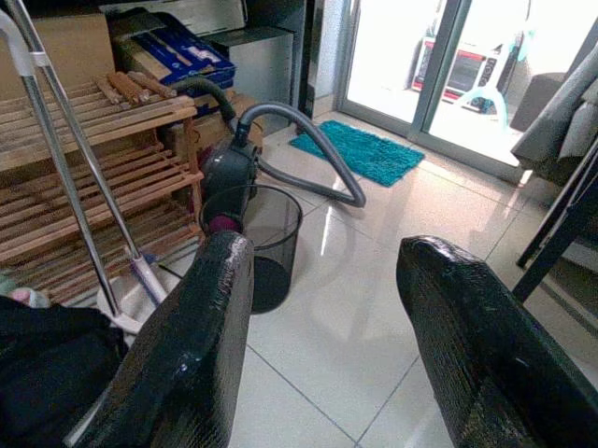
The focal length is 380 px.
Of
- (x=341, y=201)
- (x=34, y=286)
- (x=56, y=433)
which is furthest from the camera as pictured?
(x=341, y=201)

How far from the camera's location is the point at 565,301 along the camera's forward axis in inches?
42.28

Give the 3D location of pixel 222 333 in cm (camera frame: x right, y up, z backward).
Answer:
(-1.2, -1.9, -6.3)

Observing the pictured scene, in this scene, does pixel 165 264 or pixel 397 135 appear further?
pixel 397 135

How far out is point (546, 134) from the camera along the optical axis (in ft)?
3.964

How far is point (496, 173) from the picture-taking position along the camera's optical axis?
1514mm

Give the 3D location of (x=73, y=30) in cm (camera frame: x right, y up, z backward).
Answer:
(-52.0, 44.6, -89.1)

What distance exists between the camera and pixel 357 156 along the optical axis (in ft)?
5.236

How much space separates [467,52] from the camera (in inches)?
57.20

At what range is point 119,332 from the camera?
84.7 centimetres

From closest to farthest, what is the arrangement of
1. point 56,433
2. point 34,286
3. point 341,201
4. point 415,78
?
point 56,433
point 34,286
point 341,201
point 415,78

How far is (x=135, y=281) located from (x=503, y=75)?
4.739 ft

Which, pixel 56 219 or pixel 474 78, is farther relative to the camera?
pixel 474 78

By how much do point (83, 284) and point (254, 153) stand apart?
559 millimetres

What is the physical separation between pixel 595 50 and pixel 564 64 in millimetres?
176

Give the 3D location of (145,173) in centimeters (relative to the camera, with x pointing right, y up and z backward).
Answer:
(-38.7, 12.3, -97.6)

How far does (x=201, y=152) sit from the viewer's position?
1182 mm

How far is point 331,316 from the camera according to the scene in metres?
0.989

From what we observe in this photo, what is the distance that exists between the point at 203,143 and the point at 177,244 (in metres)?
0.352

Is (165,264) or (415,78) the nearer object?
(165,264)

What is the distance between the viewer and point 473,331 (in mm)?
64

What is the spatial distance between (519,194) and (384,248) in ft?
2.111

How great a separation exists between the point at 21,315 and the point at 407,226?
3.487 feet
